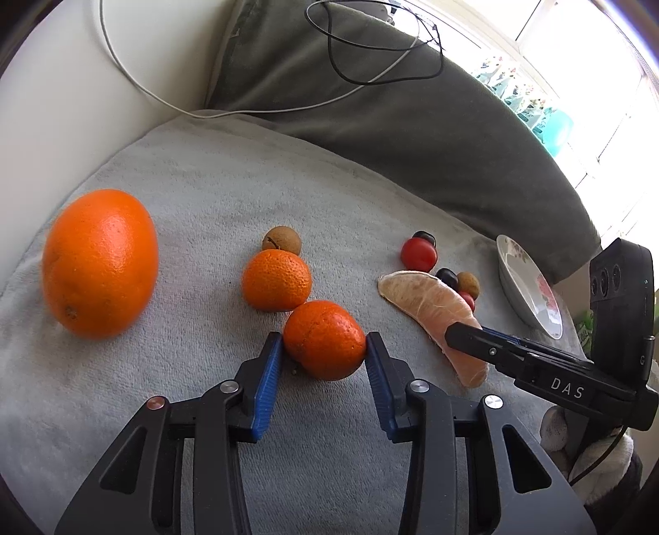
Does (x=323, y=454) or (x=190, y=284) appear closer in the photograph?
(x=323, y=454)

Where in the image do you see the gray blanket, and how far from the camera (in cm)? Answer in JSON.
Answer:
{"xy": [206, 198], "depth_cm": 16.7}

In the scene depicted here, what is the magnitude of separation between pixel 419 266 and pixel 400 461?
15.0 cm

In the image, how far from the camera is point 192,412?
0.215 feet

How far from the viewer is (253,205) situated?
18.1 centimetres

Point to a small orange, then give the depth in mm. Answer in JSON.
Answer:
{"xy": [324, 339], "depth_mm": 107}

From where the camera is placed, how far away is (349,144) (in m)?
0.301

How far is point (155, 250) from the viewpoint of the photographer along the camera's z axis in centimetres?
10.2

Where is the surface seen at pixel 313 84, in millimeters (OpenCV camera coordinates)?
(-15, -239, 255)

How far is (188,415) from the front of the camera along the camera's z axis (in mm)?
64

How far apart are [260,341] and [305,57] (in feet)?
1.021

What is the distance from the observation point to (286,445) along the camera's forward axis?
9.7 centimetres

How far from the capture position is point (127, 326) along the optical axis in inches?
3.32

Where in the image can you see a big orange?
[99, 263]

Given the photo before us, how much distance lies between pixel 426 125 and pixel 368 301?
25.6 cm

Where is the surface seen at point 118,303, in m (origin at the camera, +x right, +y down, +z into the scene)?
(-0.080, 0.012, 0.074)

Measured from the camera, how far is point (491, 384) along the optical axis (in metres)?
0.170

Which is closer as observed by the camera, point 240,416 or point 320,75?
point 240,416

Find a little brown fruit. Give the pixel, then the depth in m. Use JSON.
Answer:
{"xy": [282, 240], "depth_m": 0.148}

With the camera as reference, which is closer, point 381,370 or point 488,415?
point 488,415

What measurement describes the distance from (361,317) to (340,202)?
115mm
